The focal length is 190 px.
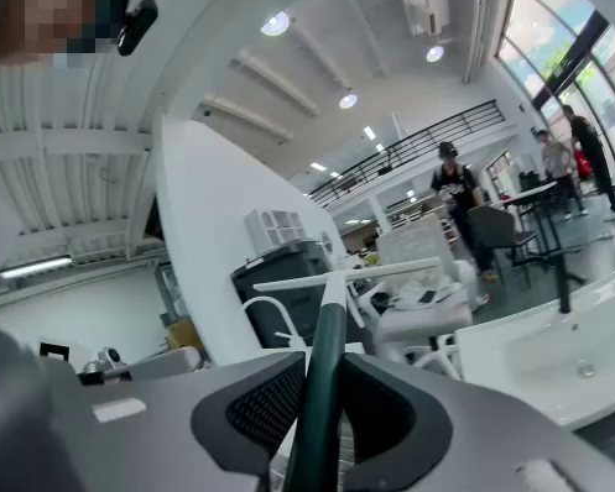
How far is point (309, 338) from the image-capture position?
1.033 m

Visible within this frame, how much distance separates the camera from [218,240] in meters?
1.278

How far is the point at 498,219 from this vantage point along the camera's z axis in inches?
42.49

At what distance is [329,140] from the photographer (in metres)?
5.240

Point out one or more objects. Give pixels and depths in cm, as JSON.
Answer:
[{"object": "squeegee", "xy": [321, 407], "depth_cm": 7.9}]

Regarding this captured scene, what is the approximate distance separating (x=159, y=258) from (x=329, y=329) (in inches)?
175.70

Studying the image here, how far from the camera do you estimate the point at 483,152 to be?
3.339 m

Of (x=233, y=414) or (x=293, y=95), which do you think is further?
(x=293, y=95)

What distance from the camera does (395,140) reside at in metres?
4.892

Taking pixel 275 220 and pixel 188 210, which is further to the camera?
pixel 275 220

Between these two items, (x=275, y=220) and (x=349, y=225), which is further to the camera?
(x=349, y=225)

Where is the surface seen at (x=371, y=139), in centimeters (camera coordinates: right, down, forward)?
(187.8, -327.3, 507.4)

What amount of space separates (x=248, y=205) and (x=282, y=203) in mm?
839

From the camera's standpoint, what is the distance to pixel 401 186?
16.643 ft

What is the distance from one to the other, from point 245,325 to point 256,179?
2.460m

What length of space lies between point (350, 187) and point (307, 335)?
5.519m

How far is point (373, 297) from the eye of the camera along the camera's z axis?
1137 mm

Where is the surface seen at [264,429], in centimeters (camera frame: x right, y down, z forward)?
(-2.1, 8.1, 6.1)
